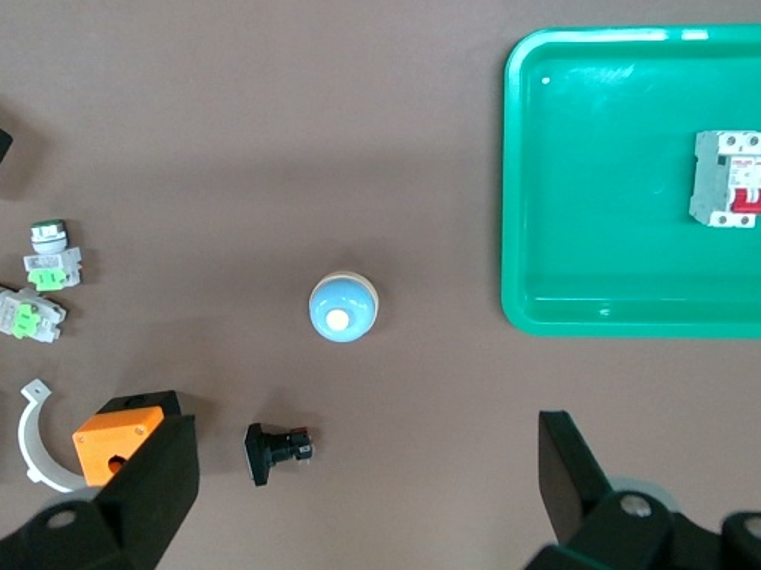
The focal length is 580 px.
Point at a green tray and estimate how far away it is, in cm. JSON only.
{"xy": [524, 300], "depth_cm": 51.7}
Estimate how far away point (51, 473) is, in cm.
59.4
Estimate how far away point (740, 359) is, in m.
0.539
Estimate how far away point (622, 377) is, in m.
0.550
